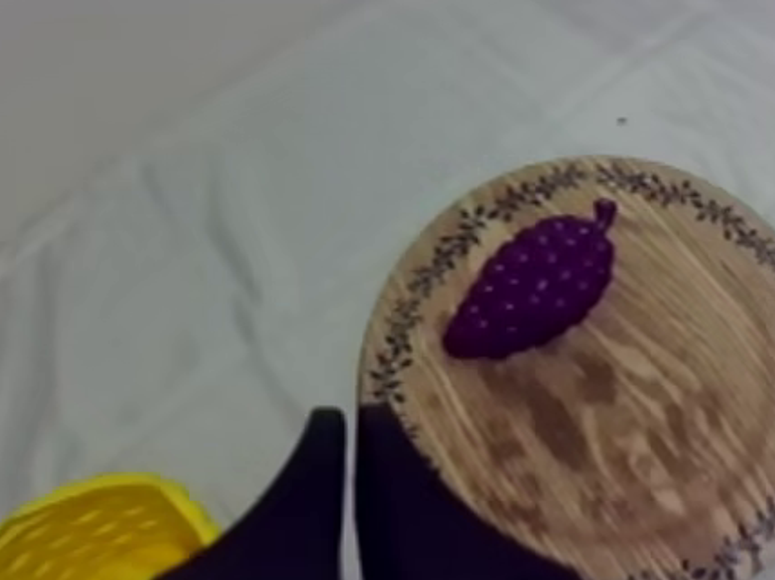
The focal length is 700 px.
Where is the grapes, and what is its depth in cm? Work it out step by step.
Pixel: (534, 285)
Opposite edges: (504, 246), (570, 325)
Span in pixels = √((570 − 504)² + (325 − 246)²) = 103 px
Real span ≈ 6.7 cm
Depth = focal length × real span ÷ span in pixels = 700 × 6.7 ÷ 103 = 45.5 cm
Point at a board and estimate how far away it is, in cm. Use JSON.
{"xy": [667, 447], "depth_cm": 39.0}
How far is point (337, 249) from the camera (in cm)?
52.3
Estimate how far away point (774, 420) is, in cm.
37.5
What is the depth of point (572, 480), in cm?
39.8
